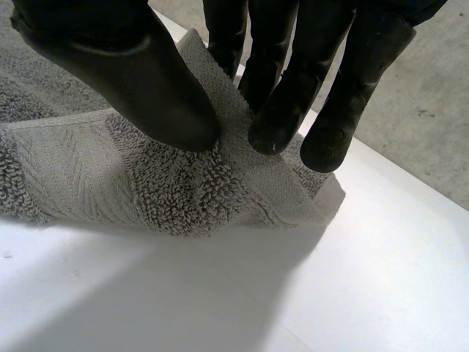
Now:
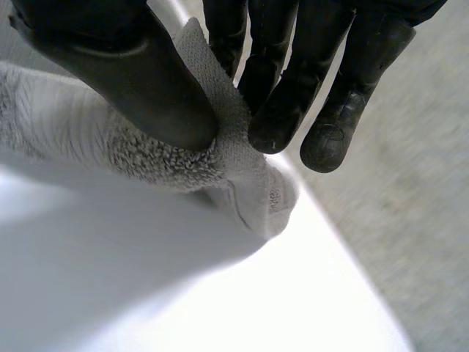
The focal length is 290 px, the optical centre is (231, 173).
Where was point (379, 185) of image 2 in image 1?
[407, 98]
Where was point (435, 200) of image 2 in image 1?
[467, 89]
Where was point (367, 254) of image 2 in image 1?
[421, 165]
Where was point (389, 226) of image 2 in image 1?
[432, 132]
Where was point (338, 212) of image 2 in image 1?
[378, 139]
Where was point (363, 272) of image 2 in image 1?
[423, 183]
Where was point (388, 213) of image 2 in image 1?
[426, 120]
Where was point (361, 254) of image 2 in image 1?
[415, 167]
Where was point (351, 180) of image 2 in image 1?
[379, 105]
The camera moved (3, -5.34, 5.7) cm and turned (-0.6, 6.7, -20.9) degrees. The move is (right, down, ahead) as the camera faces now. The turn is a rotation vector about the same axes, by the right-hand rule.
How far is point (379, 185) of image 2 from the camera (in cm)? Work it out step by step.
Match in image 1: (407, 98)
Lens distortion: small
Without the rotation = (407, 98) rotated by (0.6, -6.7, 20.9) degrees = (379, 157)
Shift in y = 157 − 185 = -28 px
Pixels from centre = 157 − 173 = -16 px
Depth = (focal length × move down − pixels from centre × move ahead) / shift = (290 × (-5.34) − (-16) × 5.7) / (-28) = (-1548.6 − (-91.2)) / (-28) = -1457.4 / (-28) = 52.1 cm
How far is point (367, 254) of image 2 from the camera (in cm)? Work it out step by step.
Match in image 1: (421, 165)
Lens distortion: small
Without the rotation = (421, 165) rotated by (0.6, -6.7, 20.9) degrees = (368, 221)
Shift in y = 221 − 254 = -33 px
Pixels from centre = 221 − 173 = 48 px
Depth = (focal length × move down − pixels from centre × move ahead) / shift = (290 × (-5.34) − 48 × 5.7) / (-33) = (-1548.6 − 273.6) / (-33) = -1822.2 / (-33) = 55.2 cm
